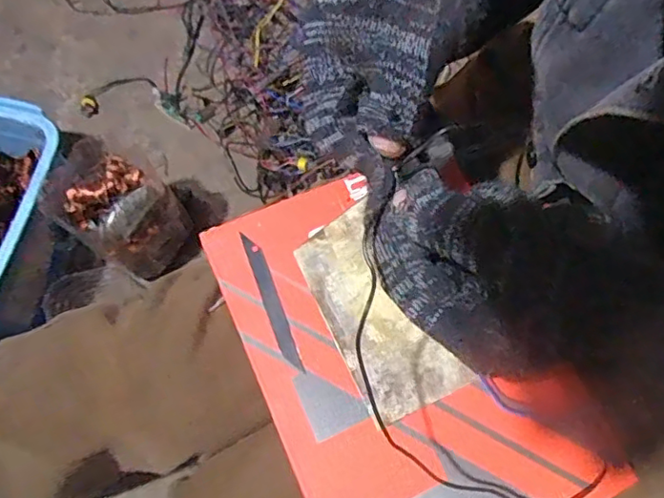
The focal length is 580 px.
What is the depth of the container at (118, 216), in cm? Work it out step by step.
Edge pixels: (54, 168), (184, 255)
Actual size ~ 18.8 cm
Size in the image = sqrt((184 - 54)**2 + (255 - 168)**2) = 156 px
Depth = focal length * actual size / size in the image = 580 * 18.8 / 156 = 69.9 cm
